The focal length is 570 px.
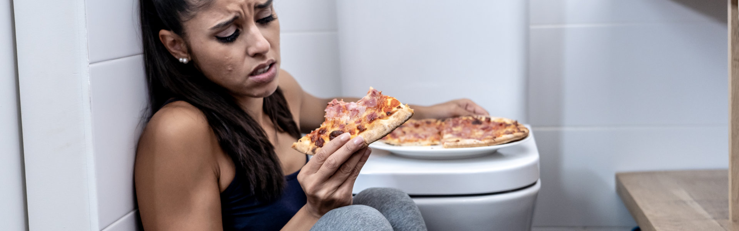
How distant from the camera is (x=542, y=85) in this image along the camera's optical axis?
1.65 metres

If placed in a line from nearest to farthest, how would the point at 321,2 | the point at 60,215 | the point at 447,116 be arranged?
the point at 60,215 < the point at 447,116 < the point at 321,2

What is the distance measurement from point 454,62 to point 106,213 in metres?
0.98

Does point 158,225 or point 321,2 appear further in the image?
point 321,2

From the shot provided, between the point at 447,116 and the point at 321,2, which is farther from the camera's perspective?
the point at 321,2

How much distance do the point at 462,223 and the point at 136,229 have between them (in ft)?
1.87

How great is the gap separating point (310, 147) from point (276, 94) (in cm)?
30

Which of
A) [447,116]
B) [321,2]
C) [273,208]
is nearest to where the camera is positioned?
[273,208]

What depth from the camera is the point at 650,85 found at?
161cm

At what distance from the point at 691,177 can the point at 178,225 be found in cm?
140

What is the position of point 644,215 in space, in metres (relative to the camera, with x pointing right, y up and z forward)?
(0.63, -0.23, 1.32)

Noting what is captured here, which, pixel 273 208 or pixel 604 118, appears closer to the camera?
pixel 273 208

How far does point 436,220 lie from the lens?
3.59ft

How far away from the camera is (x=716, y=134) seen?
1.62m

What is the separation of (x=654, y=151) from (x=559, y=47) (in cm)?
42

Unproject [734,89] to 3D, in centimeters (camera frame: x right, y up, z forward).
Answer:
(52, 4, 82)

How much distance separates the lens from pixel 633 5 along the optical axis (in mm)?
1558

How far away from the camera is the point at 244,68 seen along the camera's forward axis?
89 cm

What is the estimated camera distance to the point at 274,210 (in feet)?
3.16

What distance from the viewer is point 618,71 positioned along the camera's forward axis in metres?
1.61

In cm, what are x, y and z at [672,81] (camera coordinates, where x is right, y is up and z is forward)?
(85, 10, 160)

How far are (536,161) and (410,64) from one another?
51 cm

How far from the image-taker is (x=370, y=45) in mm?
1530
